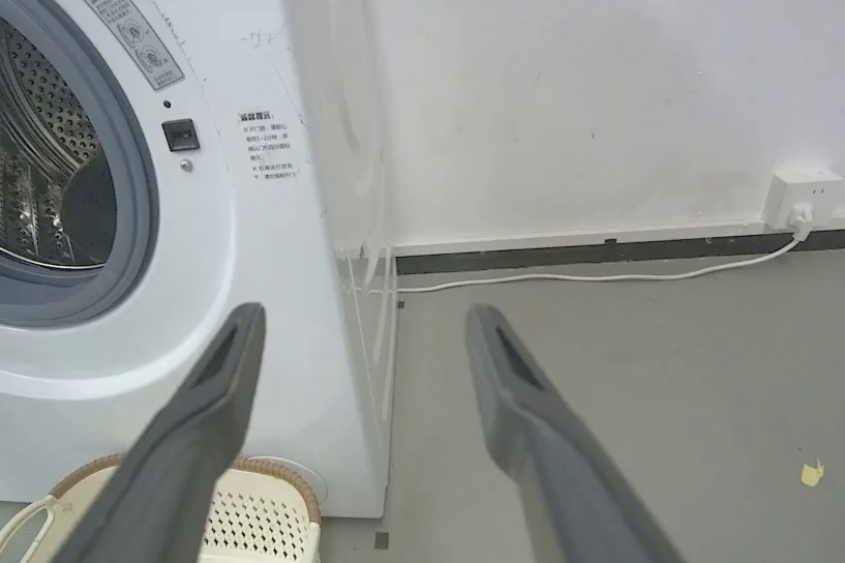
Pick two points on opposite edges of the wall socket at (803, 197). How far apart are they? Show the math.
Real span ≈ 11.9 cm
Endpoints: (766, 197), (844, 197)
Apparent span = 844 − 766 = 78 px
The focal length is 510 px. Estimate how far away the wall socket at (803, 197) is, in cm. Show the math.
Distance from the camera = focal length × real span ÷ apparent span = 510 × 11.9 ÷ 78 = 77.8 cm
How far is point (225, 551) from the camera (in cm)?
58.4
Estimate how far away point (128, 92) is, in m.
0.347
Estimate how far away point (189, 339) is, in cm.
46.5
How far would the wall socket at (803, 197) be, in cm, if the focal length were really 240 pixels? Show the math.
Distance from the camera = focal length × real span ÷ apparent span = 240 × 11.9 ÷ 78 = 36.6 cm
